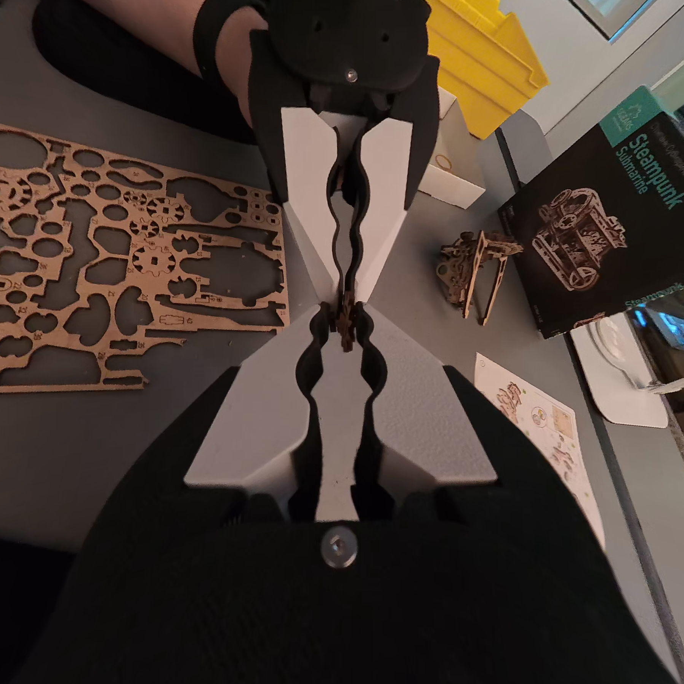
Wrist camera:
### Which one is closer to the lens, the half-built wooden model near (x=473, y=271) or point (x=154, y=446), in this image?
Point (x=154, y=446).

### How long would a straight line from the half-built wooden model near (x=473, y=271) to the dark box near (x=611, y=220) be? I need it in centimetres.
16.5 cm.

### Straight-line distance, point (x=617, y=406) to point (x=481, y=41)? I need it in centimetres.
47.9 cm.

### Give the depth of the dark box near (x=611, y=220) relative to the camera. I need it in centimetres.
30.1 cm.

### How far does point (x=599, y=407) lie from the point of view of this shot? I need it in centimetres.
35.3 cm.

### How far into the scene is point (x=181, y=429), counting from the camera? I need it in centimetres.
7.6 cm.

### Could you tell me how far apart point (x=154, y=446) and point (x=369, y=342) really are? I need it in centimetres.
6.7 cm.

